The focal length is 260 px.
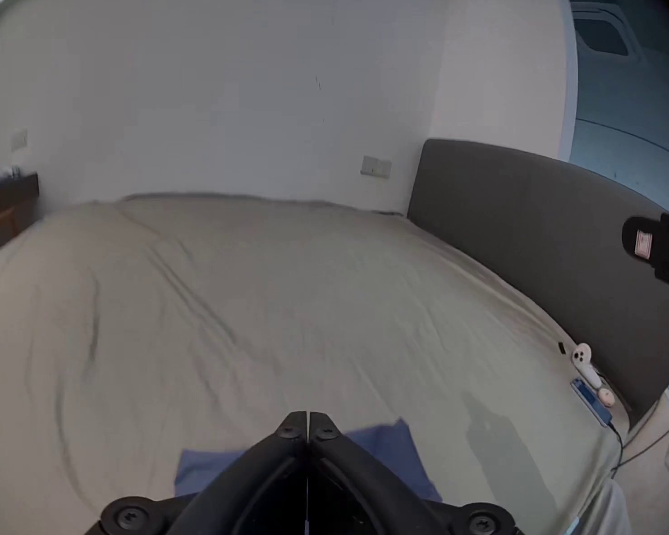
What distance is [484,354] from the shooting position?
442 millimetres

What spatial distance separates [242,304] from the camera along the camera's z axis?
430mm

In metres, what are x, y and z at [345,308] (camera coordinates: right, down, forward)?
(0.023, 0.080, 0.490)

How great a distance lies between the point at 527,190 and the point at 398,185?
0.81m

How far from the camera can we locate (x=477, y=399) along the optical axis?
0.33 meters

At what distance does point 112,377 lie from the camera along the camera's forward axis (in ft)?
0.73

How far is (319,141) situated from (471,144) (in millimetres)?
736

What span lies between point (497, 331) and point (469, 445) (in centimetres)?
35.4

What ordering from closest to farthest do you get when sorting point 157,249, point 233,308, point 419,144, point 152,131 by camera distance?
1. point 233,308
2. point 157,249
3. point 152,131
4. point 419,144

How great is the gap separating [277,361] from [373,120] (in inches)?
52.83

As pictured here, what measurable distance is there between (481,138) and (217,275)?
4.058 ft

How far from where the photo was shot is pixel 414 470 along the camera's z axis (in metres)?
0.22

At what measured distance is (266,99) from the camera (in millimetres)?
1067

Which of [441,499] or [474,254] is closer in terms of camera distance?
[441,499]

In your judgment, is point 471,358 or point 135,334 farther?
point 471,358

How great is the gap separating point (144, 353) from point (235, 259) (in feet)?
1.11

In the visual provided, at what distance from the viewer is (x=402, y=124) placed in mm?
1292

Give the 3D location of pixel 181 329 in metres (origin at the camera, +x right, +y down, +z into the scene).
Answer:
(-0.234, 0.090, 0.339)

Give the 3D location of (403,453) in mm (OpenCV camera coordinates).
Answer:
(85, 211, 238)

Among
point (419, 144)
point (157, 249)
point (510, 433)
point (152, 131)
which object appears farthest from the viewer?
point (419, 144)

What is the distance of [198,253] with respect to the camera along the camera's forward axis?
581 mm

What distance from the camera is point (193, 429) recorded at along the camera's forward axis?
20.7 cm

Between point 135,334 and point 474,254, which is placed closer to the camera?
point 135,334
